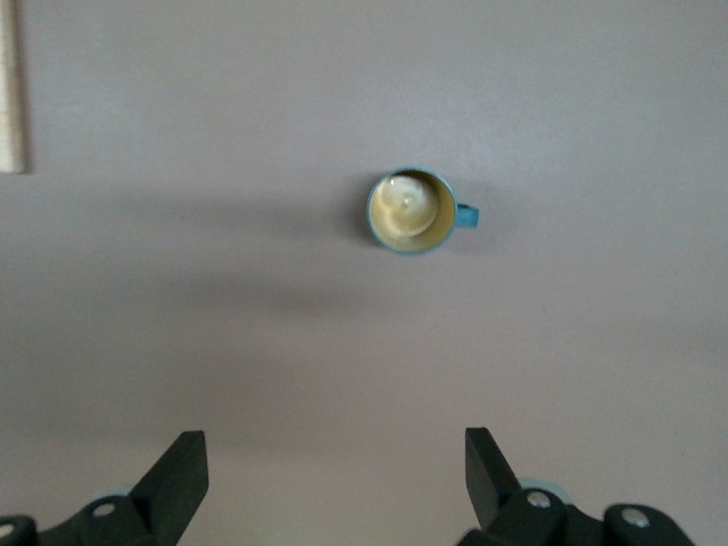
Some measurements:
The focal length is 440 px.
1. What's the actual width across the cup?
about 9.7 centimeters
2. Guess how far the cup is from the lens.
about 49.6 centimeters
